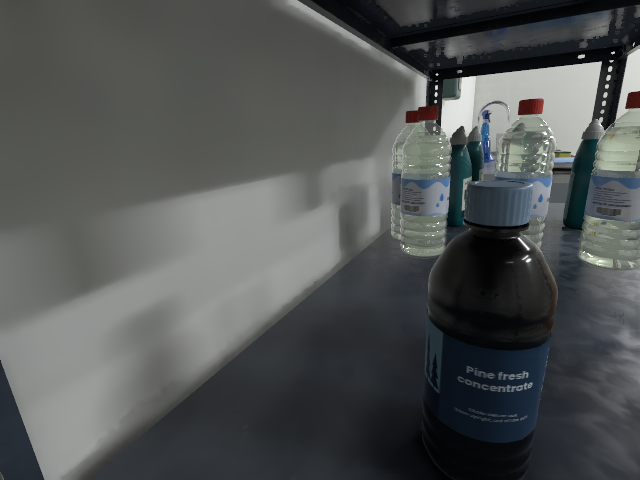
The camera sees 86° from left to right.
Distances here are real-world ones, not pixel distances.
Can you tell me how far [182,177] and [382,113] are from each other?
607mm

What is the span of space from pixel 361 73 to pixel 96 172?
0.560 metres

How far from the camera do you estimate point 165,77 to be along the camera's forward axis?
294 millimetres

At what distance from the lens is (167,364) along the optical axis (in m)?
0.324

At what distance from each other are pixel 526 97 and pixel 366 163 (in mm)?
2541

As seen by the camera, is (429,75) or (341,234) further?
(429,75)

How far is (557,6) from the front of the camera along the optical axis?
1.749ft

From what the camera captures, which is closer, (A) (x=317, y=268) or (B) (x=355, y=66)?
(A) (x=317, y=268)

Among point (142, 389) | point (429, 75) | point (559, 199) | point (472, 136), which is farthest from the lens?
point (559, 199)

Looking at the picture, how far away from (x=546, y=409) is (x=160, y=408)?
0.333 meters

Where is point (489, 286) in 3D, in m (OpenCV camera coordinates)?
(0.084, 0.023, 0.168)

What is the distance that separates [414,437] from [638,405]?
0.180 metres

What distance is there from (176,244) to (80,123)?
123 mm

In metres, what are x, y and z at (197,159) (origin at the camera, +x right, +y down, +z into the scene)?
(-0.120, -0.079, 0.332)

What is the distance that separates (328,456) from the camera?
0.767 ft

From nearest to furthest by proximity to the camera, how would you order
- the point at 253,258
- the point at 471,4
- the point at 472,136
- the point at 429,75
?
the point at 253,258
the point at 471,4
the point at 472,136
the point at 429,75

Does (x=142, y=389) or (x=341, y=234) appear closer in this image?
(x=142, y=389)

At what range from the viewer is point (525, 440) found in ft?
0.630

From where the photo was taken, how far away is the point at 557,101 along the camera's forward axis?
2.516 m

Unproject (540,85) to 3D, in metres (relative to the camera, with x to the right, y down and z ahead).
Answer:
(1.644, -1.152, 2.536)

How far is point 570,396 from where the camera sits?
276 mm

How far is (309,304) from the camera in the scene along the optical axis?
44.9 centimetres

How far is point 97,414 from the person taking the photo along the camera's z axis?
26.9 centimetres
